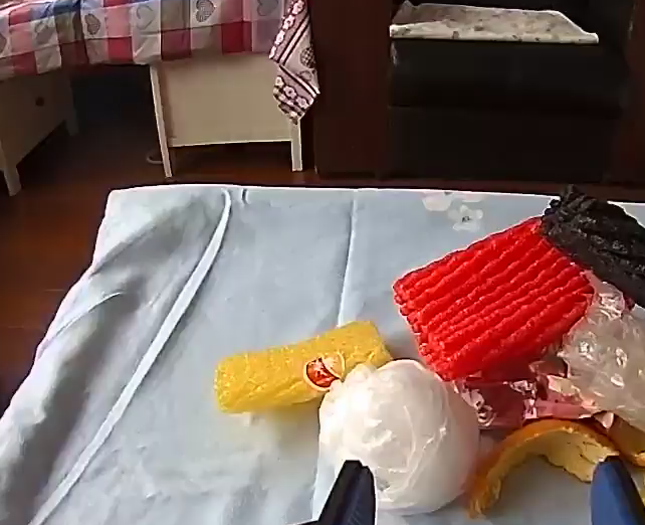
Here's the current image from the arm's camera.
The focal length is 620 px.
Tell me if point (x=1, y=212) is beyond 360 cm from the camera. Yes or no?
no
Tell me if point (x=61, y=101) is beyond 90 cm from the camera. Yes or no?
yes
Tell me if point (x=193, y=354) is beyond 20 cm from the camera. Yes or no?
yes
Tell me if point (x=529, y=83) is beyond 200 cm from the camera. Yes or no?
no
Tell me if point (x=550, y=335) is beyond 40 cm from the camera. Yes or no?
no
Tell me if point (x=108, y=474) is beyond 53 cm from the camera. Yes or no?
no
